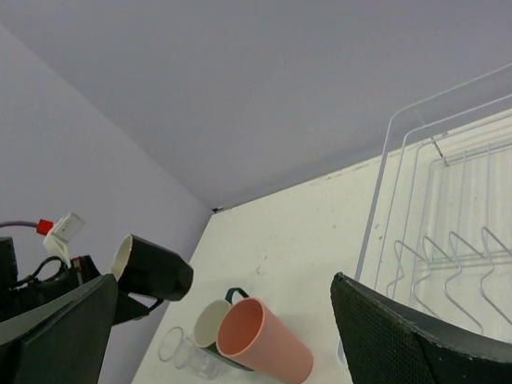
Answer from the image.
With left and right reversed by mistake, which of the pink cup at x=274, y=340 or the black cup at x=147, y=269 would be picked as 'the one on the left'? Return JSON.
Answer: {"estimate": "the pink cup"}
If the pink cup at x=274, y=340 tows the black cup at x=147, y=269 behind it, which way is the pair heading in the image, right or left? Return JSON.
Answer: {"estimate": "right"}
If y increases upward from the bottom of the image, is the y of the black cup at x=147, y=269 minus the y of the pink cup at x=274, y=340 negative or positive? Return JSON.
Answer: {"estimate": "positive"}
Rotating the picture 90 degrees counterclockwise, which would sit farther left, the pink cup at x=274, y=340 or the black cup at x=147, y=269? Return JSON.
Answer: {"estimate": "the black cup"}
